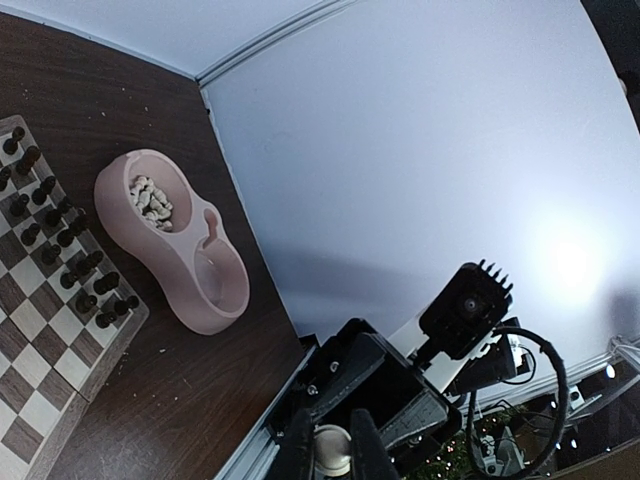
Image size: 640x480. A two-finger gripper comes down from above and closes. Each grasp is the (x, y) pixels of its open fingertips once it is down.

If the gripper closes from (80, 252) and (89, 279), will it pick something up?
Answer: Yes

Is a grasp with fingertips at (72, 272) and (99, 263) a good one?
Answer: Yes

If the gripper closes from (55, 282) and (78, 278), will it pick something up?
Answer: Yes

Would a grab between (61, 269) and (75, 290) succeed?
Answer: Yes

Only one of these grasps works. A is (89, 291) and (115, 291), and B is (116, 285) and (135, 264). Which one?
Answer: A

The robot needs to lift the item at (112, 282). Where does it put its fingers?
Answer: [[99, 272], [104, 300]]

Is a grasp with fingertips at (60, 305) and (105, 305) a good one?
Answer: No

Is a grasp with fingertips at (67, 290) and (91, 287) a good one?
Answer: No

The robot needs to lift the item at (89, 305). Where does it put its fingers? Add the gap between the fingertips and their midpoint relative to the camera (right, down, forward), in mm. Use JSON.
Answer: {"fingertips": [[77, 293], [89, 317]], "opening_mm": 28, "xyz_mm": [-246, 56, 273]}

